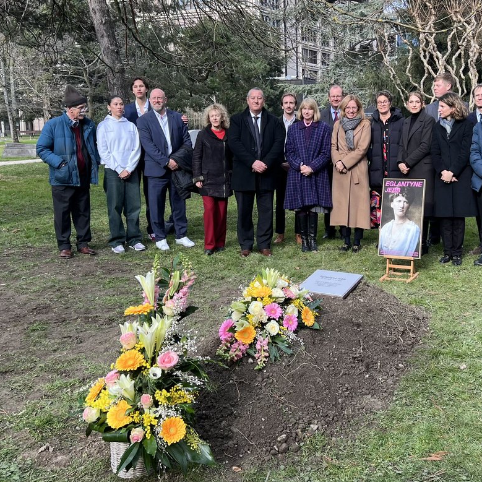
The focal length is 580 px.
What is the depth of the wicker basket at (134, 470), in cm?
304.3
